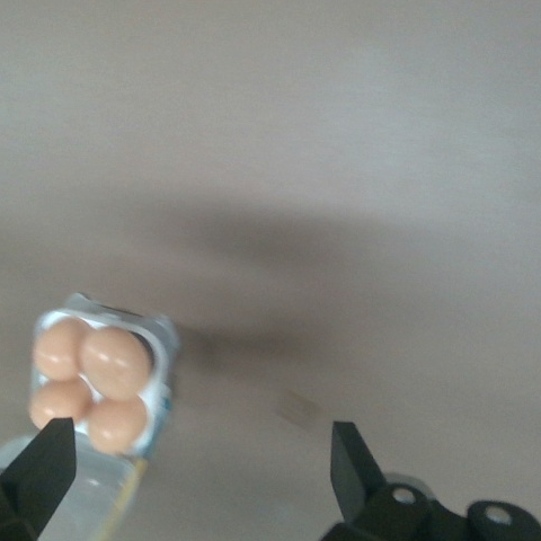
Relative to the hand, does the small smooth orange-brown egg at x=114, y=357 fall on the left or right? left
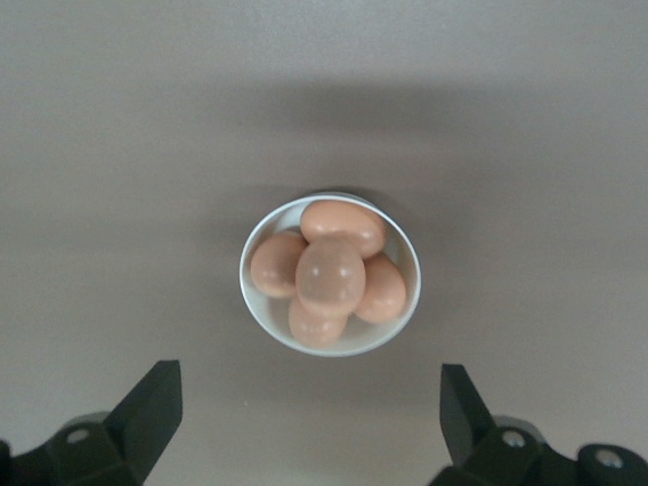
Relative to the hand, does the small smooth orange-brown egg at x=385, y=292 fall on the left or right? right
